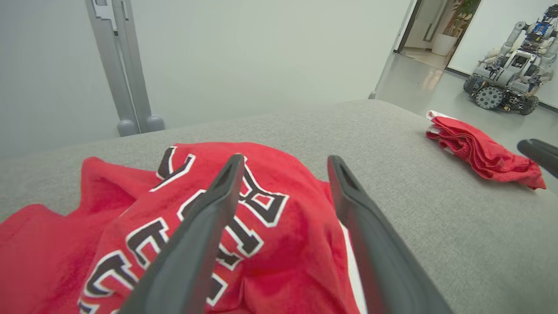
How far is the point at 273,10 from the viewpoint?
0.574 meters

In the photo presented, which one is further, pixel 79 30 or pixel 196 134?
pixel 79 30

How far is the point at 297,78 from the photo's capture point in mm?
748

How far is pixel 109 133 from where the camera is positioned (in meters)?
0.533

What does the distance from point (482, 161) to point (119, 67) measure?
2.370 feet

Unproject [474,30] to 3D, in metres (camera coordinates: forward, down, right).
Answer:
(2.870, -1.710, 2.787)

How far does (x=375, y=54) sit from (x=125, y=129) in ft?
3.096

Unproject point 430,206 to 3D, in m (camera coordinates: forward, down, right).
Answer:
(0.257, 0.068, 0.186)

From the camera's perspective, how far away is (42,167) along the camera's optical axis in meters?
0.216

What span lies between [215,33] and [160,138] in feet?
1.218

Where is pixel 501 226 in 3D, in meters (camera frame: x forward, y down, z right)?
(0.253, 0.096, 0.281)

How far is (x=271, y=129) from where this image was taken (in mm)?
346

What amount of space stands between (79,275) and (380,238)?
178 millimetres

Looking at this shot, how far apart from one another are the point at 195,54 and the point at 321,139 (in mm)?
411

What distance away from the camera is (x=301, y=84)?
772 mm

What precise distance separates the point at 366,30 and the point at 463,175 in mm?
671

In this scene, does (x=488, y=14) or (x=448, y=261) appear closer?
(x=448, y=261)

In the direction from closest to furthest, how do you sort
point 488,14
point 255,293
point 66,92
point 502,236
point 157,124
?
1. point 255,293
2. point 502,236
3. point 66,92
4. point 157,124
5. point 488,14

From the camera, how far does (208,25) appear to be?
515mm

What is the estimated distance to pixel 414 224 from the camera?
0.750ft

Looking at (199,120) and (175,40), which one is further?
(199,120)

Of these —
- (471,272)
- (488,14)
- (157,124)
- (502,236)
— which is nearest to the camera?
(471,272)

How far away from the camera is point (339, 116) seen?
1.433ft
